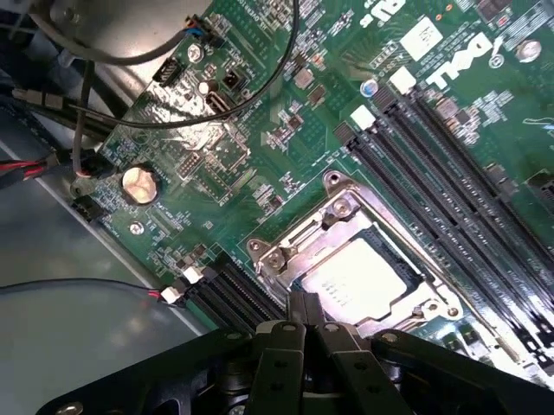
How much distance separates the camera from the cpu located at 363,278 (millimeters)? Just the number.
175
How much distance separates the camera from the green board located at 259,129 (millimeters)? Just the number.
168
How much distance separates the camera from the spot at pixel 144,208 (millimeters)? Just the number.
195
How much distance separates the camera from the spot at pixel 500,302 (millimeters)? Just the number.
171
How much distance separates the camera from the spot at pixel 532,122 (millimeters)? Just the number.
145
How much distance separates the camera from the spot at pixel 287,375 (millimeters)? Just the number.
79
